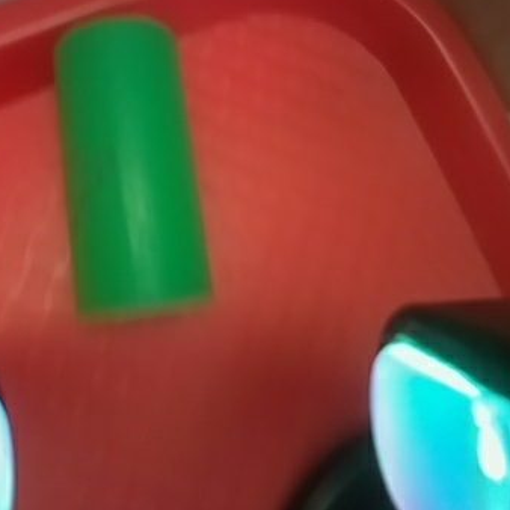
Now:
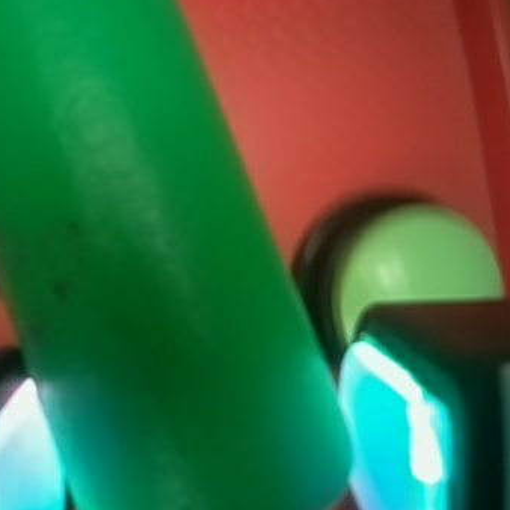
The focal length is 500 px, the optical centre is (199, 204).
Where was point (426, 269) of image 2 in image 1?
out of view
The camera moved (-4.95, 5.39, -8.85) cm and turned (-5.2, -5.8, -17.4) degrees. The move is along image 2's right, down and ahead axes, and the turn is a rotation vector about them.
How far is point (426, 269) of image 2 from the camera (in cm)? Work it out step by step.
In image 1: out of view, so can't triangulate
Depth by eye ≈ 18.3 cm
